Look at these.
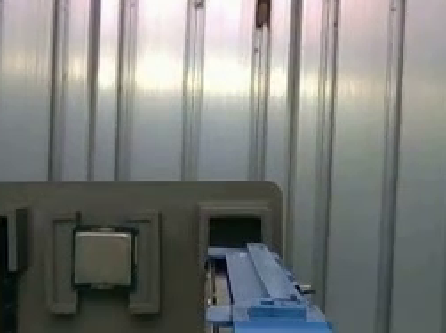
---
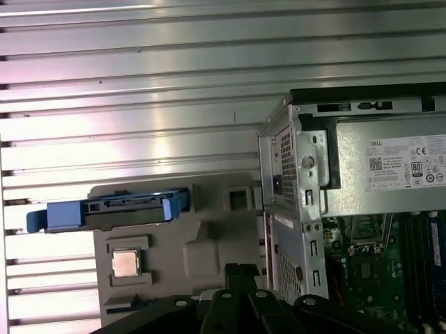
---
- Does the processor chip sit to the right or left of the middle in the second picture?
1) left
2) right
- 1
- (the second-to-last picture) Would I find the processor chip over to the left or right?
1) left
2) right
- 1
